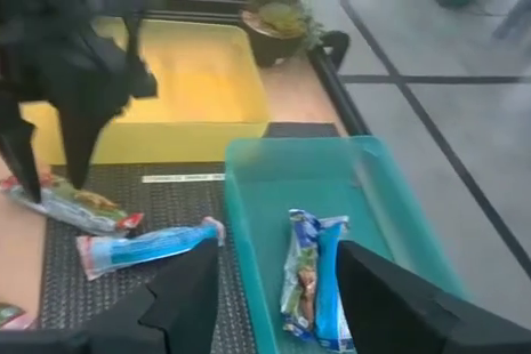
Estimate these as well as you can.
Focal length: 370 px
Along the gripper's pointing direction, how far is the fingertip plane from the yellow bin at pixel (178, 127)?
Roughly 295 mm.
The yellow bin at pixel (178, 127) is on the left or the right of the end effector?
Left, that's it.
